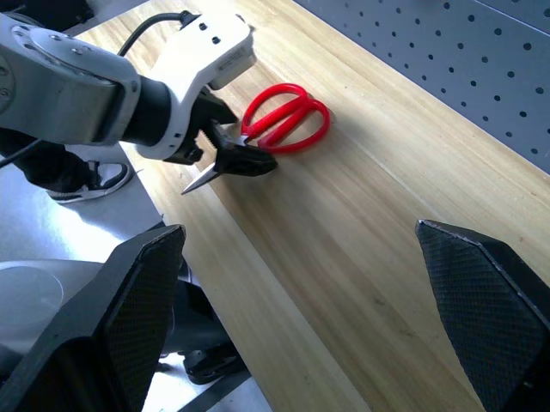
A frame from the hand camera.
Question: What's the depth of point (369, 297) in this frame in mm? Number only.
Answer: 259

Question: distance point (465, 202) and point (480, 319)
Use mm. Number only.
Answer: 244

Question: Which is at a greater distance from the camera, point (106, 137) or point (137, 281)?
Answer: point (106, 137)

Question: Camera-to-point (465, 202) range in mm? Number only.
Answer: 284

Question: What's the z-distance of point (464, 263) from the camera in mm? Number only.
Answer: 79

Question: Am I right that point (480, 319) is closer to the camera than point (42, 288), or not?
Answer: yes

